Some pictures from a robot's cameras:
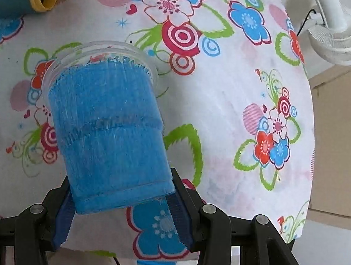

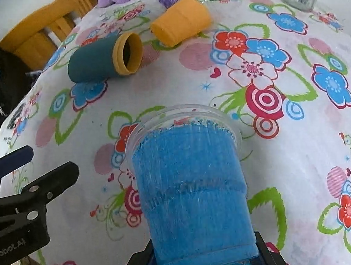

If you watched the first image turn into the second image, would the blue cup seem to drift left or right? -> right
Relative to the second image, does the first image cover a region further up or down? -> down
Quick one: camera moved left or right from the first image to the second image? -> left
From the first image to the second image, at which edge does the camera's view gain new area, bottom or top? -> top
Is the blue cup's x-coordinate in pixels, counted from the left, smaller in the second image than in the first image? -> no
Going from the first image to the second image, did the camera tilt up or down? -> up
